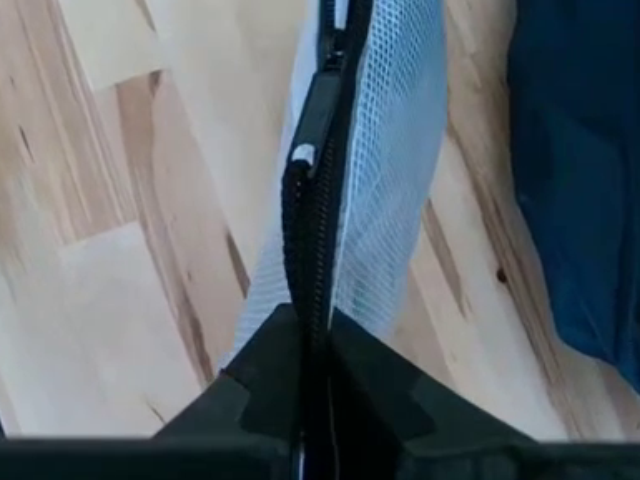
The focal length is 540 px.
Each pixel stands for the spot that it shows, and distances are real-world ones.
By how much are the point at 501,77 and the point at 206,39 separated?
0.570ft

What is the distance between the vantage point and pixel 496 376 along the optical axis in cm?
31.6

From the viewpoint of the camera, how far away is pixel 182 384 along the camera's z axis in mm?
269

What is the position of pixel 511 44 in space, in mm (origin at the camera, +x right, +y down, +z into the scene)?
(105, -109, 313)

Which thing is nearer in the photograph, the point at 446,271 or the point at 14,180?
the point at 14,180

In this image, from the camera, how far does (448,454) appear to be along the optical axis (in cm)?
5.0

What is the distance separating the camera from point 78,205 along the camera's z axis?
26.3 centimetres

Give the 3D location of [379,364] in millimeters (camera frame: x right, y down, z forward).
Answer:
(8, 18, 78)

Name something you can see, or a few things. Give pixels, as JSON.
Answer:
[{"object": "white mesh", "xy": [386, 140]}]

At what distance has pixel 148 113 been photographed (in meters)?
0.28

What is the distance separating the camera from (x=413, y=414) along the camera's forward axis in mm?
65

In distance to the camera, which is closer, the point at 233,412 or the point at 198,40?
the point at 233,412

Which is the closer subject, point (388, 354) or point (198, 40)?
point (388, 354)

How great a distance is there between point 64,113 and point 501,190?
0.808 ft

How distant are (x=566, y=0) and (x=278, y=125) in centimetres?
17.3

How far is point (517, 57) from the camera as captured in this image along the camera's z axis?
31.0 cm

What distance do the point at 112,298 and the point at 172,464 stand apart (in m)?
0.25

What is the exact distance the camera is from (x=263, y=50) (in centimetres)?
29.5
